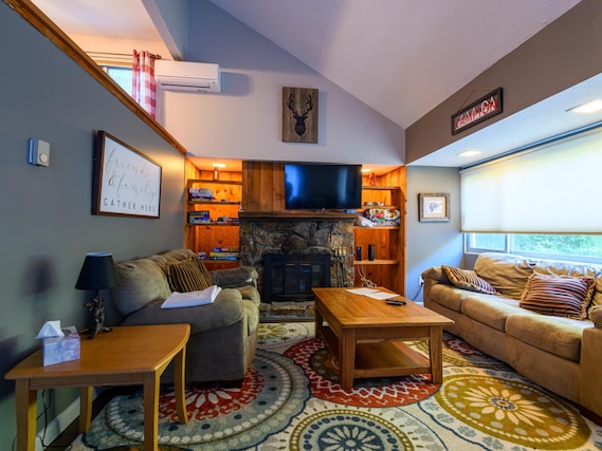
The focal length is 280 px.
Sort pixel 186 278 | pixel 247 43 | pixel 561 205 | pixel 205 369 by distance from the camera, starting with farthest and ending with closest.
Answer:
pixel 247 43, pixel 561 205, pixel 186 278, pixel 205 369

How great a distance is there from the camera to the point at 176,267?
2398 mm

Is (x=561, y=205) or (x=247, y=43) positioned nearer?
(x=561, y=205)

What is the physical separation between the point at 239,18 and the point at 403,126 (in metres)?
2.79

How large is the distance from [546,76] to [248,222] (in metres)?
3.35

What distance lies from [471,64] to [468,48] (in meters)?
0.20

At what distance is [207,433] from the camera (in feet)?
5.07

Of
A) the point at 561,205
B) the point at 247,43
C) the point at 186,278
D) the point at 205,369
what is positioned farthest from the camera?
the point at 247,43

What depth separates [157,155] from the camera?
2866 mm

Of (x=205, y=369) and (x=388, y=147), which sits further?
(x=388, y=147)

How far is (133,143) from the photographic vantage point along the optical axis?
7.72 ft

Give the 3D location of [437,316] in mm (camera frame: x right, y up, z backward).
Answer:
(1011, -675, -2083)

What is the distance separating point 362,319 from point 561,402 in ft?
4.57

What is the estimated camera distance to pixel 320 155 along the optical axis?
4.07 metres

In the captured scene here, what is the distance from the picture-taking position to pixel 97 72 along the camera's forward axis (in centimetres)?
181

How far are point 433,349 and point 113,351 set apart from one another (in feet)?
6.51

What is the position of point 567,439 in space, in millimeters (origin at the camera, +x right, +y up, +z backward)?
(1438, -1159, -1512)

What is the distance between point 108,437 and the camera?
1506mm

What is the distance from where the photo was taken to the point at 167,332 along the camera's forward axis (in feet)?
5.14

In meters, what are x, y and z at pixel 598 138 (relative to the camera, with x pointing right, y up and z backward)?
(2.72, 0.79, -2.56)

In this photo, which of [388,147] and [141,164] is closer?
[141,164]

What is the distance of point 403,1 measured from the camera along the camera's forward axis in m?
2.44

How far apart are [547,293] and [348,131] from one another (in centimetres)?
298
